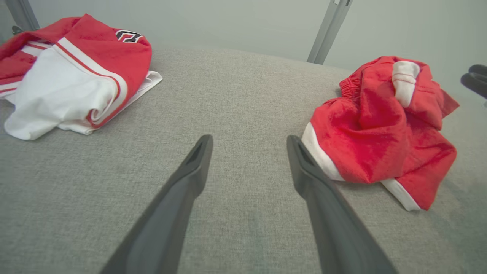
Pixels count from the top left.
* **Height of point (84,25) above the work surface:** 4 centimetres
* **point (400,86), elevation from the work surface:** 8 centimetres
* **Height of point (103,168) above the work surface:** 0 centimetres
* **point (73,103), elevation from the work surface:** 2 centimetres
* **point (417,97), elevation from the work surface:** 7 centimetres
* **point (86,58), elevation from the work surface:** 2 centimetres
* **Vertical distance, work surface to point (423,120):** 5 centimetres
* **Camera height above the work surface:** 15 centimetres
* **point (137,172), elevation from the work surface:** 0 centimetres
